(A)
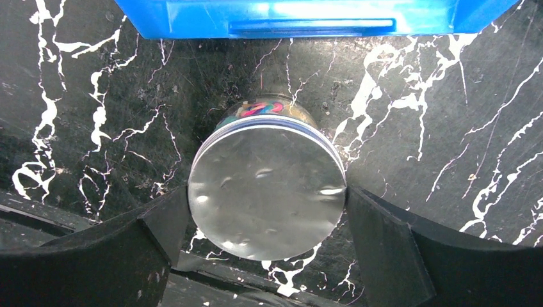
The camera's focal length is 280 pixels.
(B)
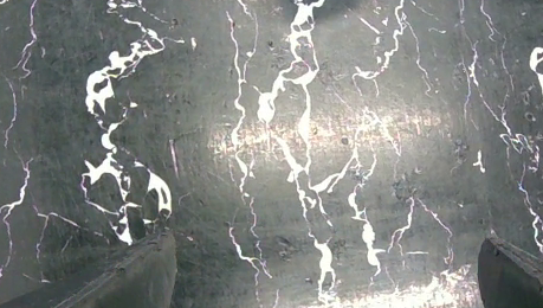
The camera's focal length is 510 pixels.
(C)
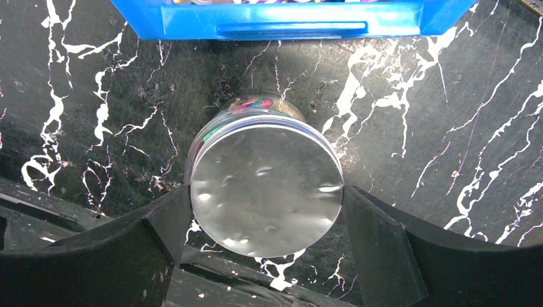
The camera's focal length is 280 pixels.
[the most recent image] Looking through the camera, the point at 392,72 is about 197 millimetres away.
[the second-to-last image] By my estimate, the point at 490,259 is 131 millimetres from the camera.
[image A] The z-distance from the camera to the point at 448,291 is 64 millimetres.
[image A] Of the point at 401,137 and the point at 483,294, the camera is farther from the point at 401,137.
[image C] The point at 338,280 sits 268 millimetres from the camera.
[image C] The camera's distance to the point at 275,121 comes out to 137 millimetres.
